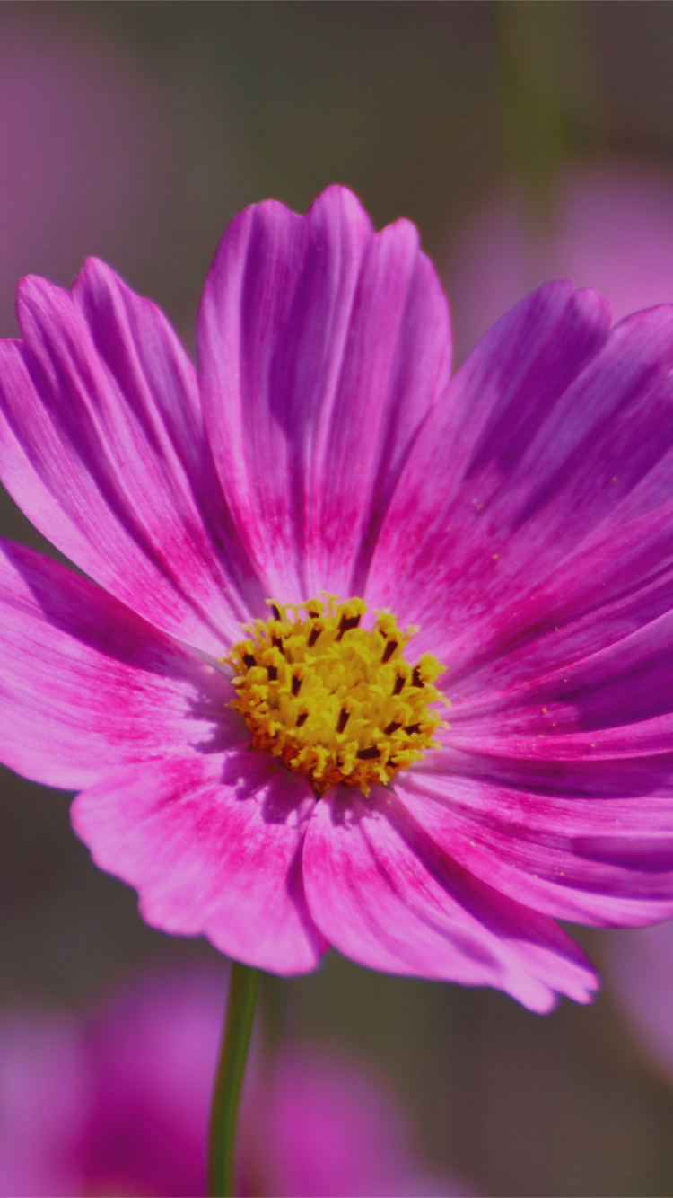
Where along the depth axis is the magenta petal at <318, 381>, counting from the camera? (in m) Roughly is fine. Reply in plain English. The camera is separated from the magenta petal at <318, 381> by 0.12 metres.
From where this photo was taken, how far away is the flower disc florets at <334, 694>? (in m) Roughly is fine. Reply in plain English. The flower disc florets at <334, 694> has a depth from the camera of 0.11 metres.
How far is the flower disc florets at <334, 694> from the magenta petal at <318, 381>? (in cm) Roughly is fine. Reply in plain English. From the flower disc florets at <334, 694> to the magenta petal at <318, 381> it is 2 centimetres.
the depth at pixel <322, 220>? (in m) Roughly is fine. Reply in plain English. The distance between the lens and pixel <322, 220> is 0.11 metres.
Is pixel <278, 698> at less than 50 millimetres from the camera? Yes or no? No.
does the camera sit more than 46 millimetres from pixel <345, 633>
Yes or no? Yes.
